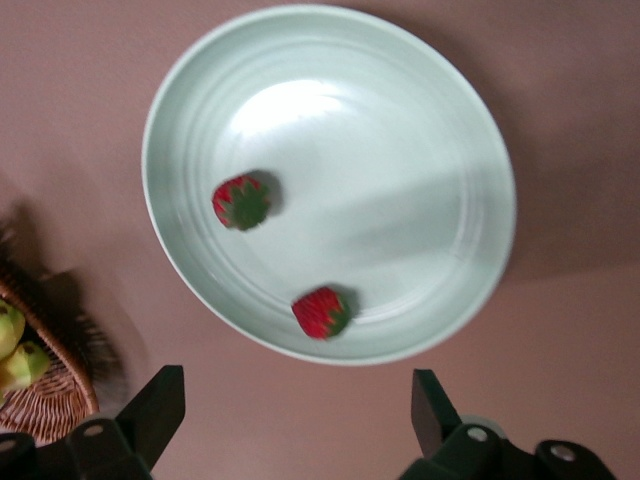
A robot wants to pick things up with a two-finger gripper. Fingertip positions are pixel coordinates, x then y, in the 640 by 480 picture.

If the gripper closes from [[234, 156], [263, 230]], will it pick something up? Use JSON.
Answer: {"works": true}

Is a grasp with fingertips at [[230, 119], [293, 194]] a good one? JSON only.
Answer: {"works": false, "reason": "slips"}

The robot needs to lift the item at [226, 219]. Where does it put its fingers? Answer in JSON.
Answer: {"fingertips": [[221, 159], [283, 227]]}

